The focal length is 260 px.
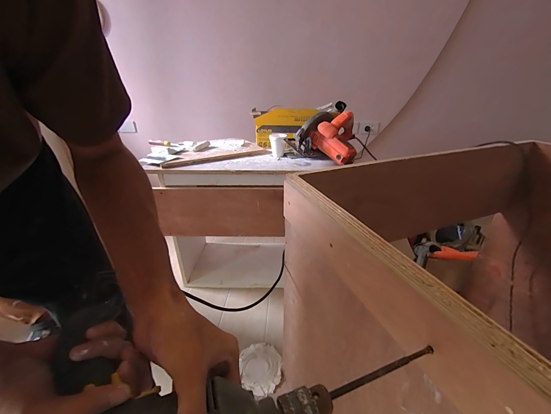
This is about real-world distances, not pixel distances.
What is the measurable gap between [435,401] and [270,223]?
81.0cm

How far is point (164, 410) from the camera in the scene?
19.8 centimetres

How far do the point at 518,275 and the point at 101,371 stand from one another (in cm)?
125.0

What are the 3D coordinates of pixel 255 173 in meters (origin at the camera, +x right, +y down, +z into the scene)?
(-0.077, -0.127, 0.979)

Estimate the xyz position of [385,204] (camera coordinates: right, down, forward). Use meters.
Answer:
(0.295, -0.007, 0.686)

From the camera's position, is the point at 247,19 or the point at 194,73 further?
the point at 194,73

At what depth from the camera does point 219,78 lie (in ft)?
5.75

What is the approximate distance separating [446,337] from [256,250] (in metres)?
1.28

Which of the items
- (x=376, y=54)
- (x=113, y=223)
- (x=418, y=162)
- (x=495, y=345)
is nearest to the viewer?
(x=495, y=345)

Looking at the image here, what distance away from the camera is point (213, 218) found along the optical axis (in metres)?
1.07

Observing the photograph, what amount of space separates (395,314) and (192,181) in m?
0.88

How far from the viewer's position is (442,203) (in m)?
0.75

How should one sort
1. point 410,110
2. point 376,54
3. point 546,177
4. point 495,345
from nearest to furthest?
point 495,345 < point 546,177 < point 376,54 < point 410,110

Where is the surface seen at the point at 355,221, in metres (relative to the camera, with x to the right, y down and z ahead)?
(0.122, 0.022, 0.393)

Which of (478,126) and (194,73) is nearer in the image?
(478,126)

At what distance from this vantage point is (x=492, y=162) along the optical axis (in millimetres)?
783

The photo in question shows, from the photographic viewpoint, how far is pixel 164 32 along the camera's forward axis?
5.579 feet

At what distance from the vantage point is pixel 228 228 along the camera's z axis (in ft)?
3.56

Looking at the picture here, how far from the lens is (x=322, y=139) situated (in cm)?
99.6

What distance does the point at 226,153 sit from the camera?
113.2 cm

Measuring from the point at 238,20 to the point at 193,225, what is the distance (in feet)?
4.33

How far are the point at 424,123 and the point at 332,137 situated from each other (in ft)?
2.96

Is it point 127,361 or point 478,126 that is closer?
point 127,361
